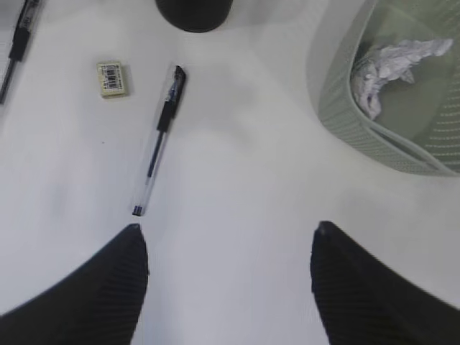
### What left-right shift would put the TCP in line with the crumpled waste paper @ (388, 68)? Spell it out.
right one hundred forty-nine millimetres

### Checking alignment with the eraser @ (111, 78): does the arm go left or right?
left

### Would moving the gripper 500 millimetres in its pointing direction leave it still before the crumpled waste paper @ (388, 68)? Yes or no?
no

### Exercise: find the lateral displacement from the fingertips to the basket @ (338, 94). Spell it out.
right ninety-seven millimetres

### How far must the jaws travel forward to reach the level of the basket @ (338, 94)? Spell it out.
one hundred ninety-four millimetres

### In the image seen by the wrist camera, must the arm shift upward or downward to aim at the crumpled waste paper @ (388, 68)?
up

